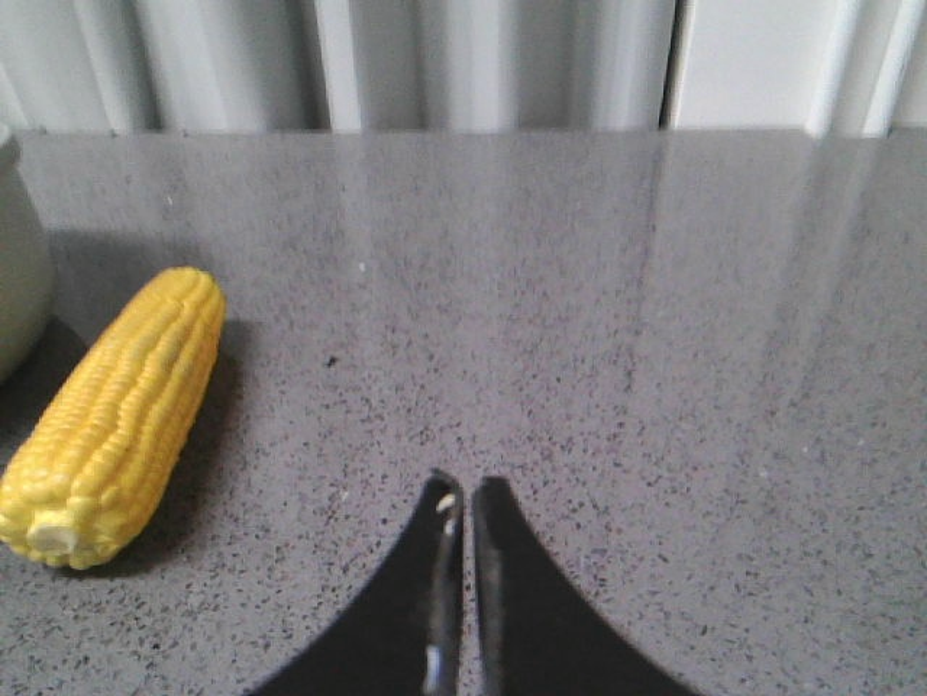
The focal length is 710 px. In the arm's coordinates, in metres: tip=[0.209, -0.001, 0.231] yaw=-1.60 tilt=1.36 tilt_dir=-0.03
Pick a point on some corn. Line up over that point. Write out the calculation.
Corn: pixel (81, 486)
Spot straight below the gripper: below the image
Offset right in the image ≈ -0.126 m
Offset up in the image ≈ 0.090 m
Image right, in the arm's axes = (cos(yaw), sin(yaw)) = (cos(-1.60), sin(-1.60)) = (-0.029, -1.000)
Image up, in the arm's axes = (-sin(yaw), cos(yaw)) = (1.000, -0.029)
Move = offset right × image right + offset up × image up = -0.126 × (-0.029, -1.000) + 0.090 × (1.000, -0.029) = (0.094, 0.123) m
Goal = tip + move = (0.209, -0.001) + (0.094, 0.123) = (0.303, 0.122) m
Distance to move = √(0.094² + 0.123²) = 0.155 m
Lined up before the move (within 0.02 m)? 0.155 ≥ 0.02, so no
